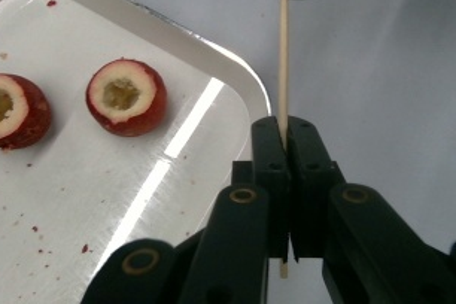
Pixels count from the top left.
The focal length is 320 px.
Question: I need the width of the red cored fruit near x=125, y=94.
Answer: 29 millimetres

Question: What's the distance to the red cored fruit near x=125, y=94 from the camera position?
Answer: 129 millimetres

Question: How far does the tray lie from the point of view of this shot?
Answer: 135 millimetres

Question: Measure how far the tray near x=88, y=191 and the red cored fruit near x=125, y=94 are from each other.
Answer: 44 millimetres

